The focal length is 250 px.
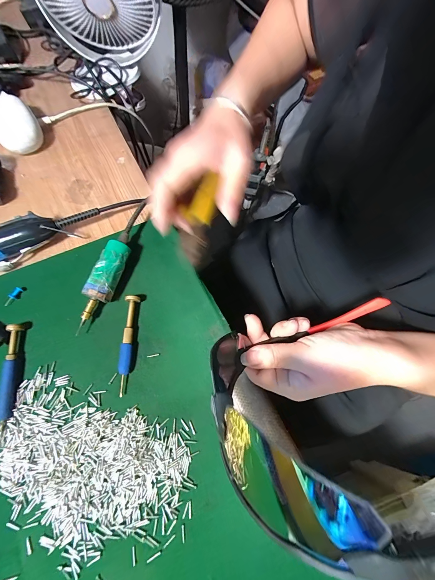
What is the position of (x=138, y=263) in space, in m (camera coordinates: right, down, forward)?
(-0.092, -0.030, 0.288)

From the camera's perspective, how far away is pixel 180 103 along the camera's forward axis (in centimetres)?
98.1

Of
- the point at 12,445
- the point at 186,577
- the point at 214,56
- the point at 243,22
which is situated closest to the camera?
the point at 186,577

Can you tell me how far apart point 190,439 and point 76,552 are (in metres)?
0.118

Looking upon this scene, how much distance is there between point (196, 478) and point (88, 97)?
0.520 metres

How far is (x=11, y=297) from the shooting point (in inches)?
10.25

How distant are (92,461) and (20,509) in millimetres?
64

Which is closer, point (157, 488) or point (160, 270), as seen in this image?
point (157, 488)

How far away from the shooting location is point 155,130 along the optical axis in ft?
4.429

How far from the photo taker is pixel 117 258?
0.855 feet

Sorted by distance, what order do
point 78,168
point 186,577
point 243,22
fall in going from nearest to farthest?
point 186,577 → point 78,168 → point 243,22

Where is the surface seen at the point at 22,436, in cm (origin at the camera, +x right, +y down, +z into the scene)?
(-17.6, 13.3, 22.0)

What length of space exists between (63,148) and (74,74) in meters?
0.144

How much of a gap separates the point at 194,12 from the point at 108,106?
0.595 meters

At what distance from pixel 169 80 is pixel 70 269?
125.6 cm

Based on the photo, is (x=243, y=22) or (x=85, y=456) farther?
(x=243, y=22)

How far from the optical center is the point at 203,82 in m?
1.061

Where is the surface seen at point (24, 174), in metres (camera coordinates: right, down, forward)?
(-0.262, -0.156, 0.332)

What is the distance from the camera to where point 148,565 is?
19.5 cm

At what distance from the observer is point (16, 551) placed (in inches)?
7.62

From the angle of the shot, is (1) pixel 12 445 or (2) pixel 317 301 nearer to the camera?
(1) pixel 12 445

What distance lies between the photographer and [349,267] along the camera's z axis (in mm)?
315

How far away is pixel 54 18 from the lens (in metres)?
0.348
